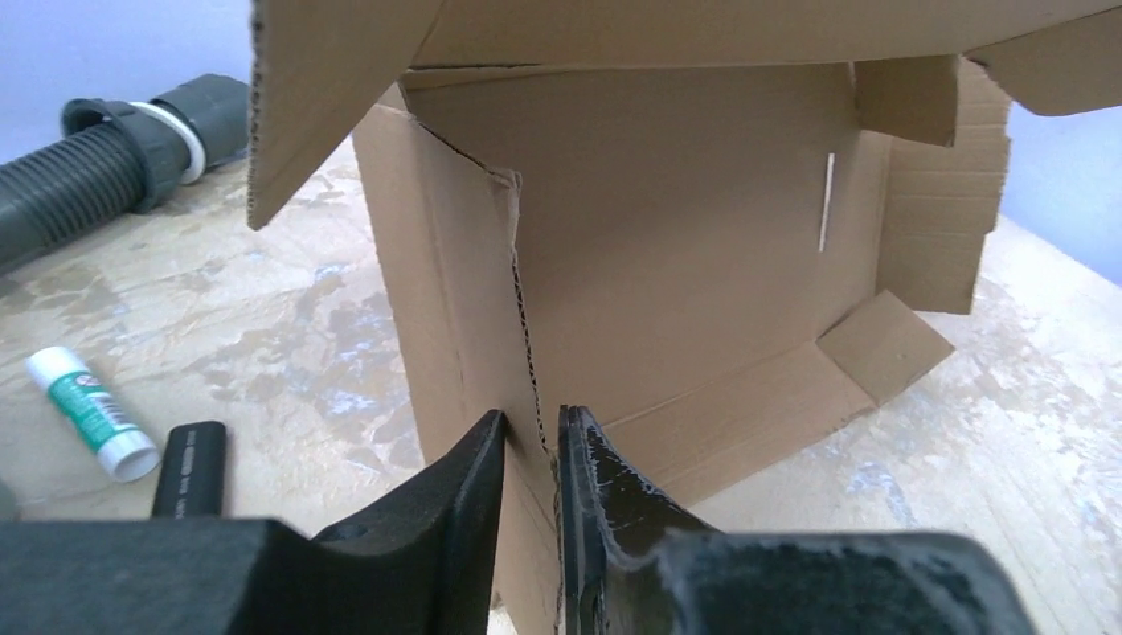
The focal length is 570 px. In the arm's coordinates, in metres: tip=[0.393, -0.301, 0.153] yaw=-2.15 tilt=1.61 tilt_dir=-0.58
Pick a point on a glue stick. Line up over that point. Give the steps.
Glue stick: pixel (122, 446)
Going straight down, the gripper lands at: (511, 598)
Offset right in the picture ≈ -0.176 m
Offset up in the picture ≈ 0.048 m
Picture right, in the arm's axes = (cos(yaw), sin(yaw)) = (cos(-2.15), sin(-2.15)) = (-0.547, -0.837)
Picture up, in the arm's axes = (-sin(yaw), cos(yaw)) = (0.837, -0.547)
Move = offset right · picture right + offset up · picture up = -0.176 · (-0.547, -0.837) + 0.048 · (0.837, -0.547) = (0.136, 0.121) m
New position = tip + move = (0.393, -0.301) + (0.136, 0.121) = (0.529, -0.180) m
Length of the move = √(0.136² + 0.121²) = 0.182 m
Already lined up (within 0.02 m)? 0.182 ≥ 0.02, so no
